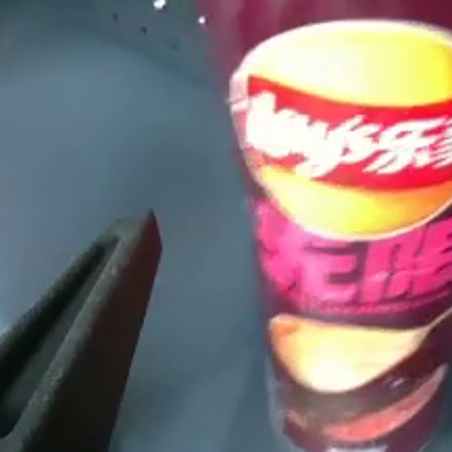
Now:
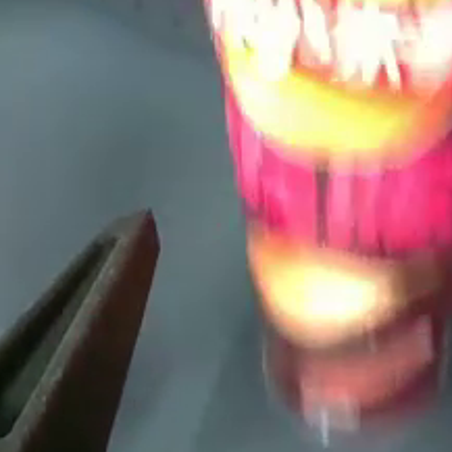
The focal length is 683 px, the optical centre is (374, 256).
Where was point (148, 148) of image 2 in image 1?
[178, 180]
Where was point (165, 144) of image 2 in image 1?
[193, 177]
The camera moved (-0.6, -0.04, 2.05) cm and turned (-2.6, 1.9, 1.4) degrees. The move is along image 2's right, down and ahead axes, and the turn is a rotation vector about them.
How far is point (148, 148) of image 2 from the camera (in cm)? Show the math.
Same point in image 1: (178, 180)
Lens distortion: small
Corrected for the turn = (178, 180) rotated by (2.6, -1.9, -1.4) degrees = (150, 153)
Parallax in y = 153 - 148 = 5 px, too small to triangulate
Depth by eye ≈ 34.0 cm
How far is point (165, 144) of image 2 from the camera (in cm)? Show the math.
Same point in image 1: (193, 177)
Lens distortion: small
Corrected for the turn = (193, 177) rotated by (2.6, -1.9, -1.4) degrees = (165, 149)
Parallax in y = 149 - 144 = 5 px, too small to triangulate
Depth by eye ≈ 34.2 cm
